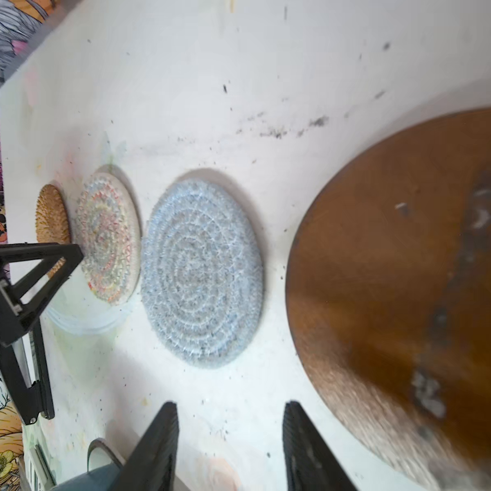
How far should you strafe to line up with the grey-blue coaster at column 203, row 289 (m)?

left 0.014

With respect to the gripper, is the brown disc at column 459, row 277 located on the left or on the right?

right

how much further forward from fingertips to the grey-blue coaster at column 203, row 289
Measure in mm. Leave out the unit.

75

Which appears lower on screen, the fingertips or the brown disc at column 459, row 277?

the fingertips

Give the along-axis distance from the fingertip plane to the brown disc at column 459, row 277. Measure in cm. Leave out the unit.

0.7

